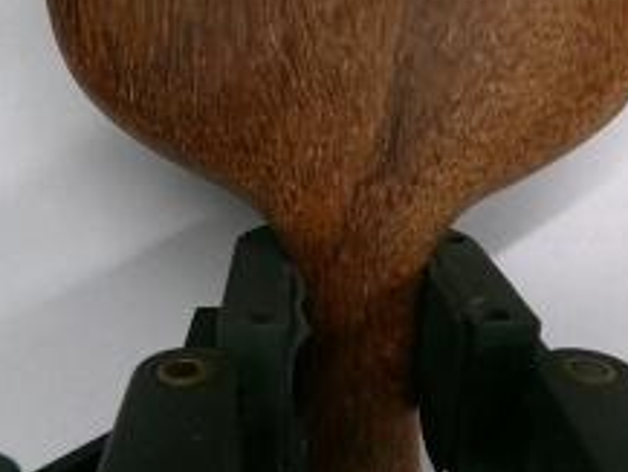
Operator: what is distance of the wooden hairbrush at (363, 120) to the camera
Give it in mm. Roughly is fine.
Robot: 76 millimetres
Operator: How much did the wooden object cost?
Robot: The photo can't tell us
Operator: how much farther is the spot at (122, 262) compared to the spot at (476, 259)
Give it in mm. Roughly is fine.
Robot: 25 millimetres
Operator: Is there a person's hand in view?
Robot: No, there isn't
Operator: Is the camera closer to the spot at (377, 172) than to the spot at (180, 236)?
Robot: Yes
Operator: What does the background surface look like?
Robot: It is a plain, whitish surface with soft shadows on it.
